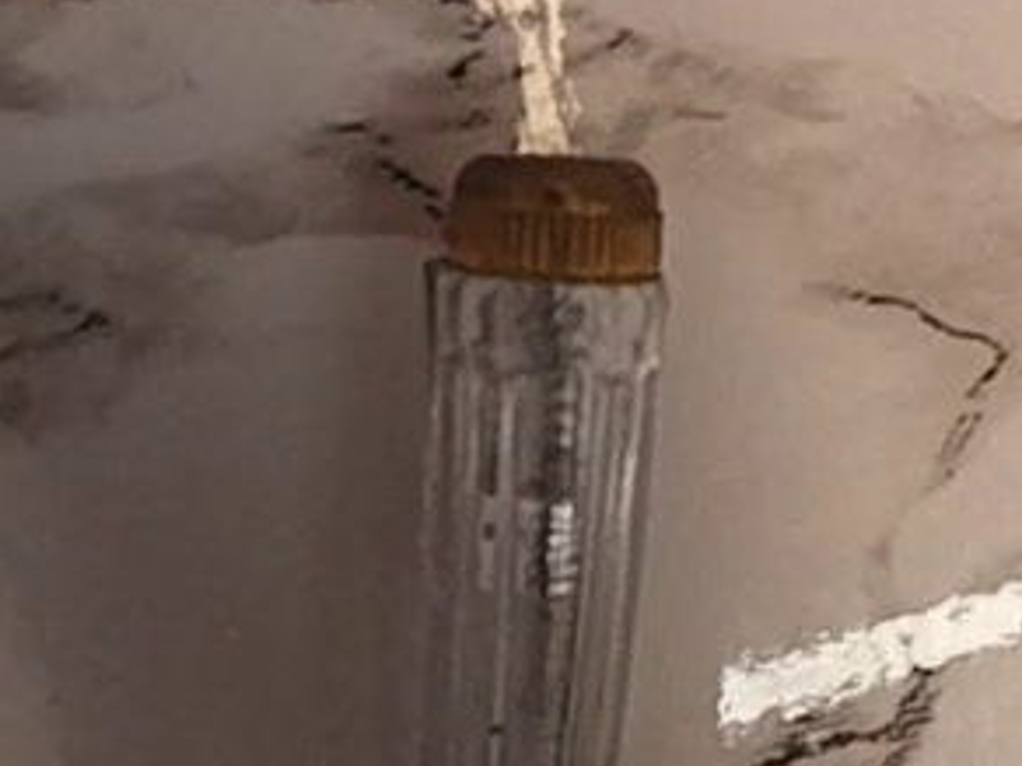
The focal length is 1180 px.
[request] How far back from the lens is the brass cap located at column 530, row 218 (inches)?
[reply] 2.6in
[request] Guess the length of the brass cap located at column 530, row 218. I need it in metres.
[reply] 0.012m
